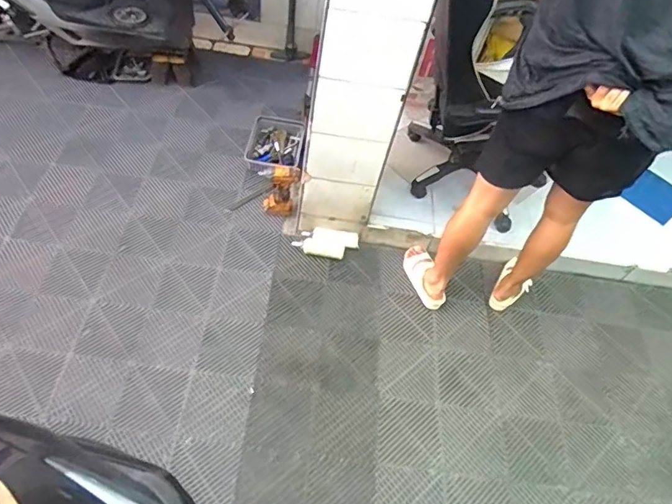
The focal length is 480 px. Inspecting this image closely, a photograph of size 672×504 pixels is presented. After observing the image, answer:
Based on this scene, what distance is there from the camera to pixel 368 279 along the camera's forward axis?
5.798ft

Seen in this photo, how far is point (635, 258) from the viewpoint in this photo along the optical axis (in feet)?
6.969

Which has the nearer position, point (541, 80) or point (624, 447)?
point (541, 80)

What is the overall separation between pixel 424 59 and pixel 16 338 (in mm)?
1855

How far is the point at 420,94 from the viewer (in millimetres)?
2203

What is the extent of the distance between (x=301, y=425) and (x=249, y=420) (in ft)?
0.518

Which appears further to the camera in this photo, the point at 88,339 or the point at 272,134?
the point at 272,134

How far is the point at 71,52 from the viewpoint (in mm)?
2371

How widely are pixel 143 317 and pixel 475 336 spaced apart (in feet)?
3.760

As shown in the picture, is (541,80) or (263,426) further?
(263,426)

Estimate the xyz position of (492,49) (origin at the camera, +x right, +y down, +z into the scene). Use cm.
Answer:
(66.6, -86.3, 205.7)

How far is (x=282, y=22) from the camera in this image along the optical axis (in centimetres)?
234.9

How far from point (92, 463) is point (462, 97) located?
134.1 centimetres

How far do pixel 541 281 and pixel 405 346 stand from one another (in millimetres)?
637

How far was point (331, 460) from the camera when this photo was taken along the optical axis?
1438 mm

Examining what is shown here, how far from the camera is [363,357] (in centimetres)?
162.6

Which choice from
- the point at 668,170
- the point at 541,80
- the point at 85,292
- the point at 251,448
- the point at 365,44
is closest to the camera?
the point at 541,80

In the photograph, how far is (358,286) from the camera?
5.750ft

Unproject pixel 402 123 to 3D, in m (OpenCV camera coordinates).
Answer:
(0.282, -0.549, 2.045)

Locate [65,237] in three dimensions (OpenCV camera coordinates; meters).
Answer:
(-1.056, -0.055, 1.824)

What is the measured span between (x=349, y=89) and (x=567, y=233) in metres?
0.788

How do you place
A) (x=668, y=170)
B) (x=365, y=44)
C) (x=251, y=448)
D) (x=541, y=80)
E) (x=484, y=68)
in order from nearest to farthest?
(x=541, y=80) → (x=365, y=44) → (x=251, y=448) → (x=484, y=68) → (x=668, y=170)

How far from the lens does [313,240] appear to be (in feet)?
5.943
